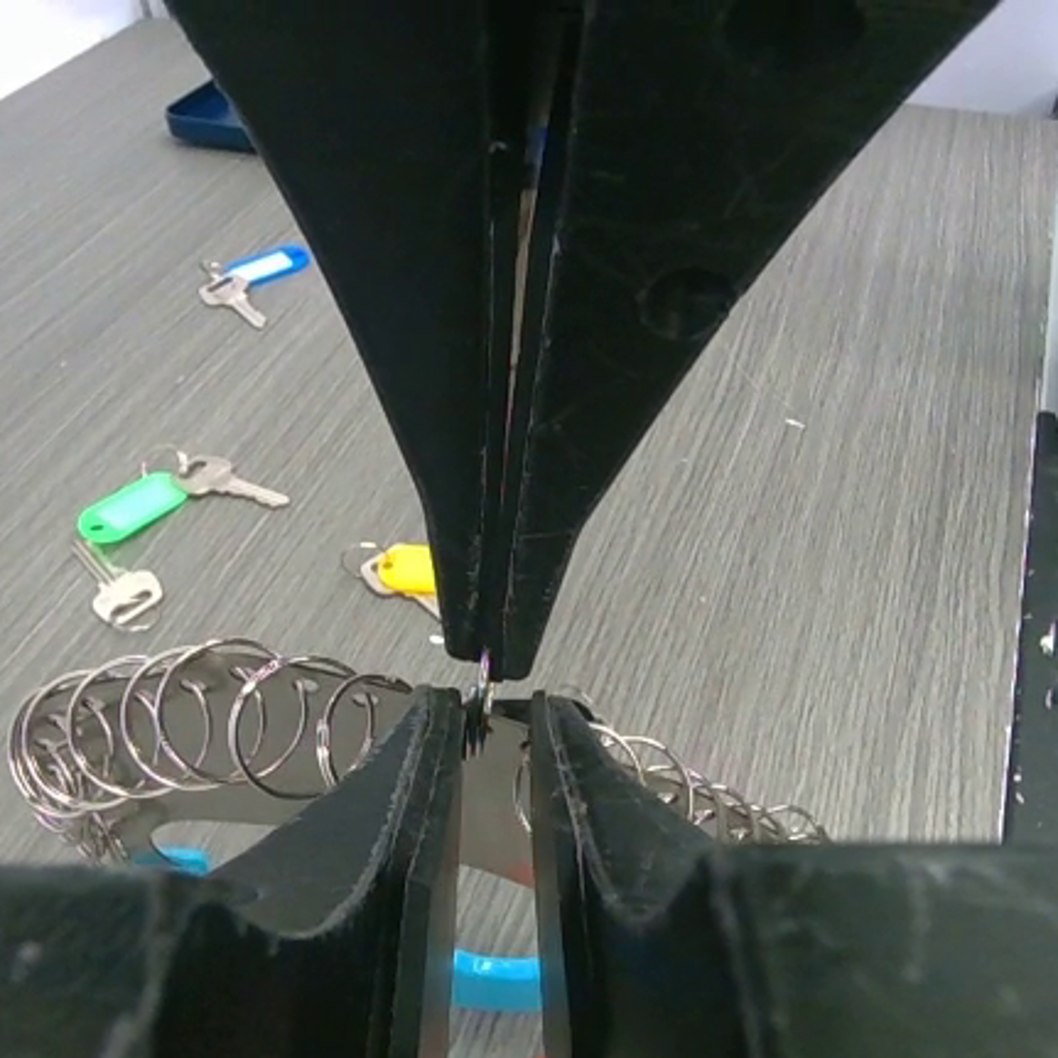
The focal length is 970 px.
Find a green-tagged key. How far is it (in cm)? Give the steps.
Position in the image: (146, 501)
Edge pixels: (84, 537), (177, 482)
Span in pixels = sqrt((177 - 84)**2 + (537 - 482)**2) = 108 px
Physical span ~ 4.2 cm
Depth = focal length * physical span / span in pixels = 970 * 4.2 / 108 = 37.7 cm
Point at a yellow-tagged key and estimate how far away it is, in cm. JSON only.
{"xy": [406, 570], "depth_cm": 36.1}
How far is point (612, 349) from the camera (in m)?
0.092
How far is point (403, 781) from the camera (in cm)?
10.3
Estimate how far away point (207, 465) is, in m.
0.407
